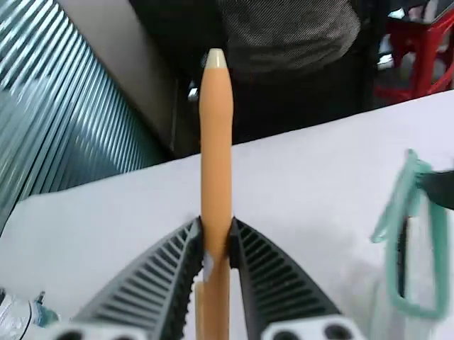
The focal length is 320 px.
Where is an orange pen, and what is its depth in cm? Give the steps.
Location: (216, 134)
Endpoints: (201, 194), (231, 194)
Apparent size = 231 - 201 = 30 px
Physical size: about 1.2 cm
Depth = focal length * physical size / apparent size = 320 * 1.2 / 30 = 12.8 cm
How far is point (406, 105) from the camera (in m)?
0.518
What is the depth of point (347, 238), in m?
0.420
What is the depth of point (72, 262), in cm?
56.7
